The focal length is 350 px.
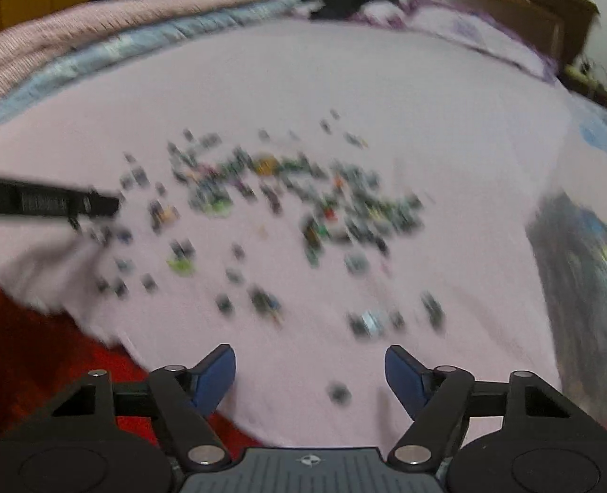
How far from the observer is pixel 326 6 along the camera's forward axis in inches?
50.58

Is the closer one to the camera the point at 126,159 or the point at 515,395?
the point at 515,395

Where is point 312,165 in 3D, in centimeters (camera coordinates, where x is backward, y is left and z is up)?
(-32.8, -0.8, 7.7)

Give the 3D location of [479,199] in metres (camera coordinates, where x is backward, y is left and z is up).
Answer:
(-0.318, -0.175, 0.049)

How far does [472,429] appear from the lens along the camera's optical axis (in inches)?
5.75

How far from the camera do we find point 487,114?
1.745 feet

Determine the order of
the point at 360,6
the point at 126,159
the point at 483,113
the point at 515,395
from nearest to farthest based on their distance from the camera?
the point at 515,395, the point at 126,159, the point at 483,113, the point at 360,6

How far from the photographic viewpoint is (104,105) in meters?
0.457

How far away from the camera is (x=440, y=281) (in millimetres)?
235

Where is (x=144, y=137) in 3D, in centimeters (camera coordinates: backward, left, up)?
(-36.2, 18.3, 12.7)

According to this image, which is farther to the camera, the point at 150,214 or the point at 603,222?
the point at 150,214

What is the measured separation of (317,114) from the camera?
421 mm

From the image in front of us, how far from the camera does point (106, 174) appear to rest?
0.305m

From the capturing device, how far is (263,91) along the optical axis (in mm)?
480

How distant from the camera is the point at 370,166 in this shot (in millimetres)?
337

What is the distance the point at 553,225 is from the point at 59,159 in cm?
51.3

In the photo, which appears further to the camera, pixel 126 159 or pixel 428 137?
pixel 428 137

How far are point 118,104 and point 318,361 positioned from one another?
0.488m

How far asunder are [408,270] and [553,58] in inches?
74.45

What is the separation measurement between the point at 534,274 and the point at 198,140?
0.351 metres

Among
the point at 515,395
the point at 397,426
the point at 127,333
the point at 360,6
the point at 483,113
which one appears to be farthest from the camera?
the point at 360,6

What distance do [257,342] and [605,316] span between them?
0.214 meters

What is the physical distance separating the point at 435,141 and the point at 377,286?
261 mm
